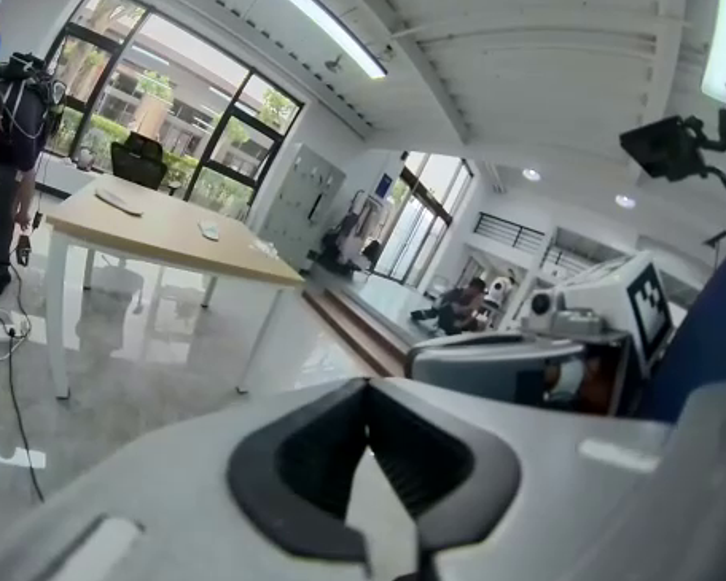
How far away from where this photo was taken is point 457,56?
4.560 ft

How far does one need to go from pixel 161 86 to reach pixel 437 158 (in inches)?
219.17

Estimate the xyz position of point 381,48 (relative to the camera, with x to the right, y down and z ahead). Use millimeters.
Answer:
(194, -2277, 1602)

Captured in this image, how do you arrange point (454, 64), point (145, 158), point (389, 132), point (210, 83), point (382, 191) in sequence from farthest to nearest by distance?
point (382, 191) → point (389, 132) → point (210, 83) → point (454, 64) → point (145, 158)

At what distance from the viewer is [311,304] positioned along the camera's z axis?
9.606ft

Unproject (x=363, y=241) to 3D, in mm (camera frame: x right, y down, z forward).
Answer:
(19, -924, 4408)

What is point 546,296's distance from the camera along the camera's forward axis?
0.167 metres

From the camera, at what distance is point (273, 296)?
100.18 inches

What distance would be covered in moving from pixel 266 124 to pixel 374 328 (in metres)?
3.212

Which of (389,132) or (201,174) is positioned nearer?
(201,174)

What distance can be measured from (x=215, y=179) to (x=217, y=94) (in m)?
1.185

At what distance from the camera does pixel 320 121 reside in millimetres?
3028

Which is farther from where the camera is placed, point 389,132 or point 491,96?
point 389,132

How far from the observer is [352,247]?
14.064ft

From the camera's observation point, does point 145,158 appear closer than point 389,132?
Yes

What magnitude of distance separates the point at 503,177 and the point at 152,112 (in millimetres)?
8014

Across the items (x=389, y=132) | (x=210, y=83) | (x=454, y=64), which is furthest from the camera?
(x=389, y=132)

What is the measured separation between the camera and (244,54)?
2.003 metres

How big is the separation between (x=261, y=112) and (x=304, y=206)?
1559 millimetres

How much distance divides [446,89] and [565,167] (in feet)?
4.701

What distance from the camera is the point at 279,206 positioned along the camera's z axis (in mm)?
2915

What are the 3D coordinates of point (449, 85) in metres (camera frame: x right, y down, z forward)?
(0.881, -1.994, 1.783)

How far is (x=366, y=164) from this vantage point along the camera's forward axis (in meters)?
3.941
